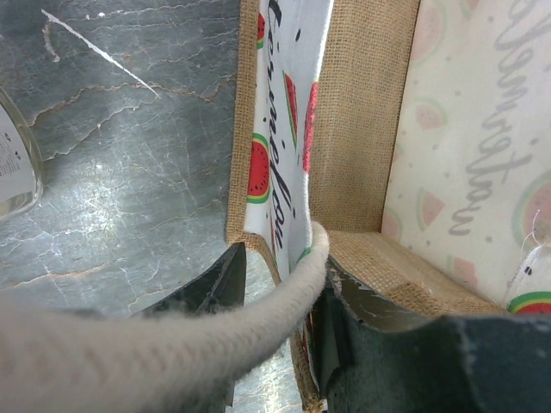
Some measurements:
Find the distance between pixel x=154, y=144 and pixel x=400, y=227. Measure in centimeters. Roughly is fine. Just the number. 18
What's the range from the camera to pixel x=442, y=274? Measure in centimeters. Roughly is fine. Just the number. 20
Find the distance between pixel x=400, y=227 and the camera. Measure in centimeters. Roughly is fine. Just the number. 25
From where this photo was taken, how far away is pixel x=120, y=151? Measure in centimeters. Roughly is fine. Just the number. 20
